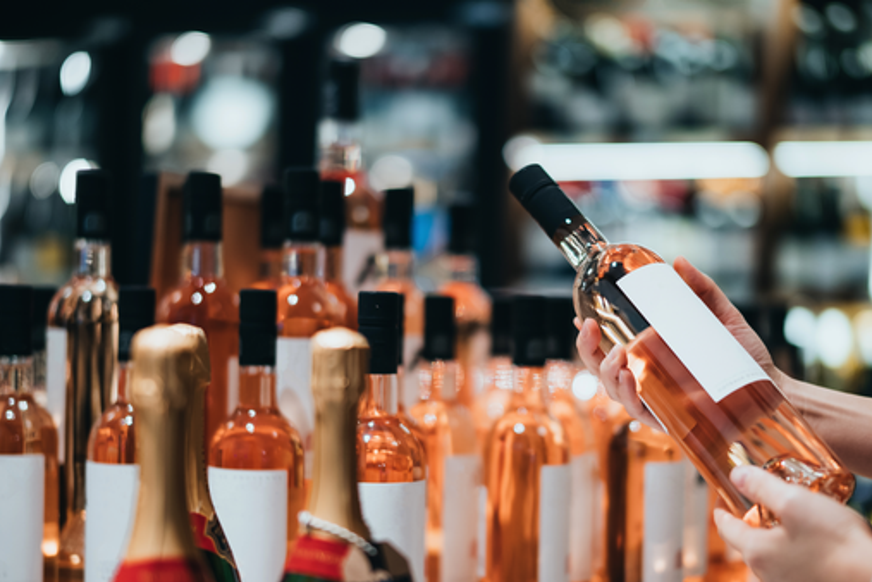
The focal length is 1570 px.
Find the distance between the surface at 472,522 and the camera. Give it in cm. 128.7 cm.
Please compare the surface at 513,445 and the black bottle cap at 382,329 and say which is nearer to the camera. The black bottle cap at 382,329.
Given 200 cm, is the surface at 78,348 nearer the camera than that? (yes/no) Yes.
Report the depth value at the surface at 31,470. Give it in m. 1.126 m.
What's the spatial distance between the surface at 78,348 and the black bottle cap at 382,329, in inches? 12.1 in.
